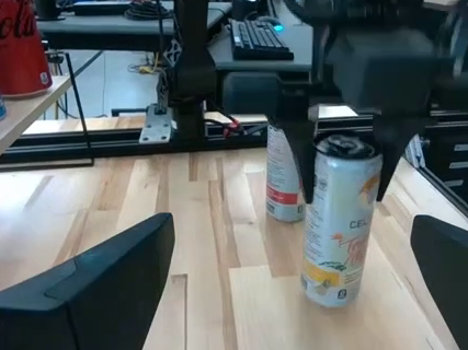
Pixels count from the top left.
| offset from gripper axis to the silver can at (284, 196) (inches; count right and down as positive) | (1, 5) |
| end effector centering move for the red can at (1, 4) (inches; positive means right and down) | (-11, -4) |
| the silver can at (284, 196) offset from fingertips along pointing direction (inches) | 12 |
